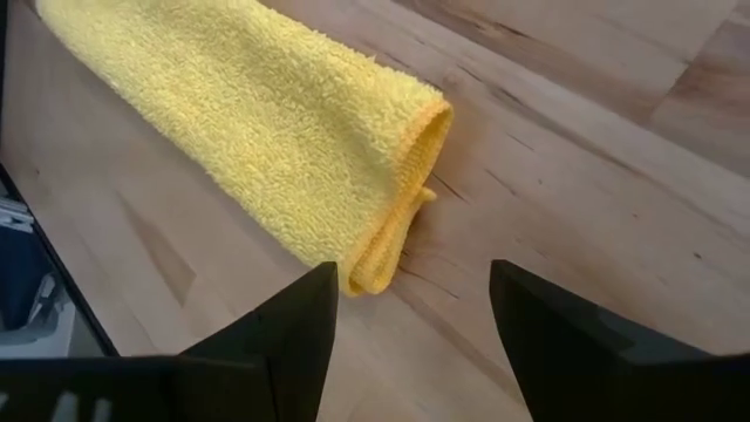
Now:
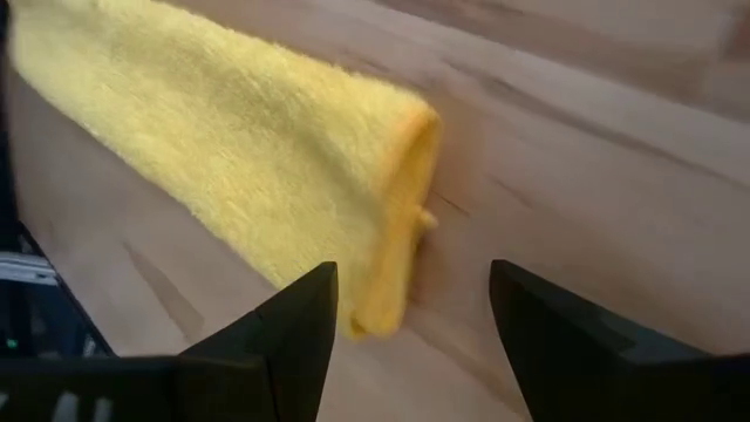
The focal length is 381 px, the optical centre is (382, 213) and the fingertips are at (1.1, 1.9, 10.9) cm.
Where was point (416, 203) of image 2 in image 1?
[420, 183]
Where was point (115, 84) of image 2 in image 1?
[145, 42]
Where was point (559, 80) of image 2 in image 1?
[554, 97]
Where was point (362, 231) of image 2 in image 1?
[374, 201]
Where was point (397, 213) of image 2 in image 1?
[404, 190]
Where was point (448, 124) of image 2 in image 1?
[455, 120]
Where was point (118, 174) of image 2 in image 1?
[130, 129]
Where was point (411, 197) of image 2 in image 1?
[418, 177]
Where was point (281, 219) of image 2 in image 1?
[298, 185]
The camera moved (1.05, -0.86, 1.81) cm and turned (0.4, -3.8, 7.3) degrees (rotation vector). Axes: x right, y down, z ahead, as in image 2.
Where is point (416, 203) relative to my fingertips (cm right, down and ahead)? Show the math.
Match in image 1: (420, 183)
Lens distortion: small
Corrected for the turn = (420, 183) rotated by (-0.4, 3.8, -7.3) degrees = (442, 179)
Parallax in x = 442 - 416 = 26 px
Pixels from centre = 442 - 382 = 60 px
Depth = (focal length * move right - pixels from centre * move ahead) / parallax = (381 * 1.05 - 60 * 1.81) / 26 = (400.05 - 108.6) / 26 = 291.45 / 26 = 11.2 cm
Right of the camera = (x - centre x) * depth / focal length = (416 - 382) * 11.2 / 381 = 1.0 cm
Down from the camera = (y - centre y) * depth / focal length = (203 - 213) * 11.2 / 381 = -0.3 cm
From the fingertips = (right, down, depth) - fingertips = (1.0, -0.3, 11.2) - (1.1, 1.9, 10.9) = (-0.1, -2.2, 0.3) cm
Would closing now pinch that exact spot? no
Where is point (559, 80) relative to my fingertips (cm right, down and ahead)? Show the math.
Match in image 1: (554, 97)
Lens distortion: small
Corrected for the turn = (554, 97) rotated by (-0.4, 3.8, -7.3) degrees = (568, 73)
Parallax in x = 568 - 559 = 9 px, too small to triangulate
Depth ≈ 9.3 cm
Right of the camera = (x - centre x) * depth / focal length = (559 - 382) * 9.3 / 381 = 4.3 cm
Down from the camera = (y - centre y) * depth / focal length = (80 - 213) * 9.3 / 381 = -3.2 cm
From the fingertips = (right, down, depth) - fingertips = (4.3, -3.2, 9.3) - (1.1, 1.9, 10.9) = (3.2, -5.1, -1.6) cm
Would closing now pinch that exact spot? no
